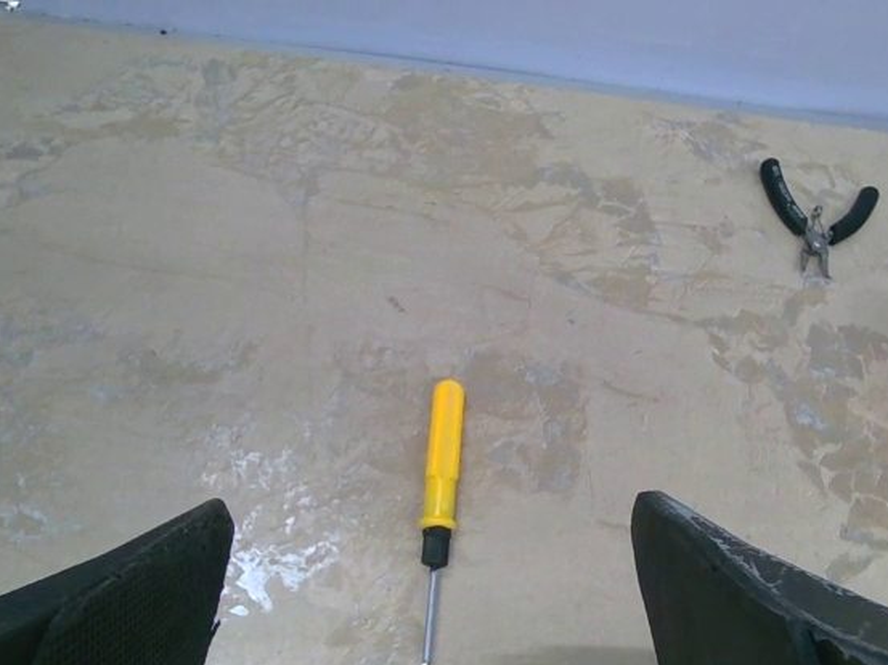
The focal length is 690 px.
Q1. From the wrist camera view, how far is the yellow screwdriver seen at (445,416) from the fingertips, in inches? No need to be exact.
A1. About 9 inches straight-line.

